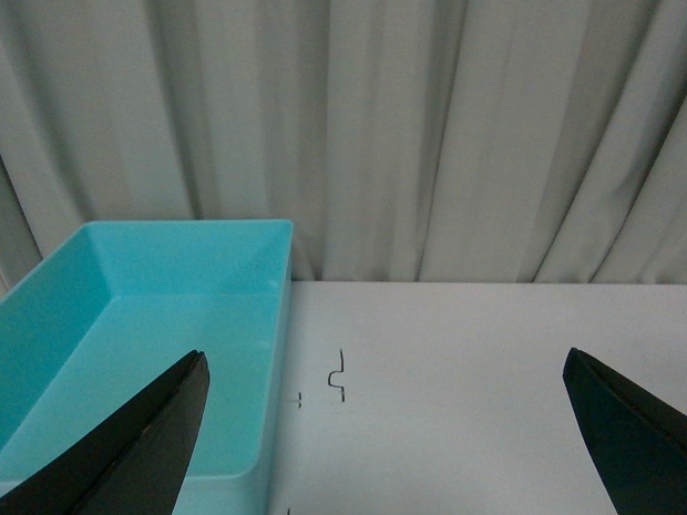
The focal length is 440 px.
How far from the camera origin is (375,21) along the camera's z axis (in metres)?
0.411

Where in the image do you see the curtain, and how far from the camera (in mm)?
(429,122), 484 mm

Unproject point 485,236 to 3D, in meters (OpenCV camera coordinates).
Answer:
(0.176, -0.026, 0.549)

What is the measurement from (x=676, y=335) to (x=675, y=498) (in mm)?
551

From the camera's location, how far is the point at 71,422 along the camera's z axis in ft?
1.277

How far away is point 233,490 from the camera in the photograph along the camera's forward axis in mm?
249

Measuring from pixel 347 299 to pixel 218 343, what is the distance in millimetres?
166

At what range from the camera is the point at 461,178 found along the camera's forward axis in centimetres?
50.1

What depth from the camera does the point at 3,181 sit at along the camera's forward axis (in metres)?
0.512

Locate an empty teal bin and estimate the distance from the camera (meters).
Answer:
[152, 321], 0.507 meters

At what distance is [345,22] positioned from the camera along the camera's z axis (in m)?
0.410

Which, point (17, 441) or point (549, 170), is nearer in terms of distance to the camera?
point (17, 441)

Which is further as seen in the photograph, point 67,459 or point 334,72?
point 334,72

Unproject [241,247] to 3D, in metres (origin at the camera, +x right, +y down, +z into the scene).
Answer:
(-0.121, -0.012, 0.520)

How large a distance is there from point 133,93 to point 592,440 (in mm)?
482

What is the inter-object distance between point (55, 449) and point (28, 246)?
30.1 cm

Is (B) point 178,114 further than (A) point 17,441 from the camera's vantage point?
Yes

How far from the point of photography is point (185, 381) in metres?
0.086

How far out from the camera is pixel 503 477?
357mm
